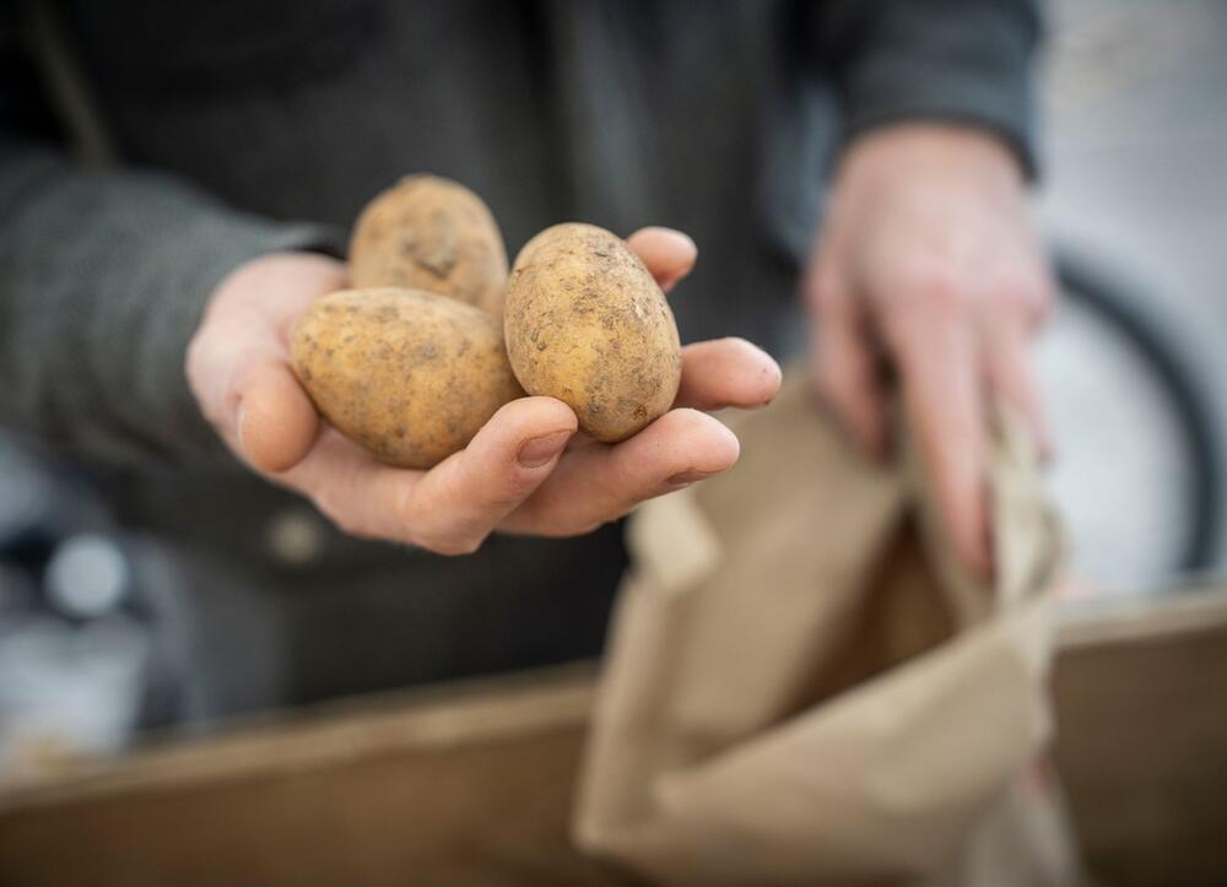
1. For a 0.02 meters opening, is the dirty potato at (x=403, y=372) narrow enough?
no
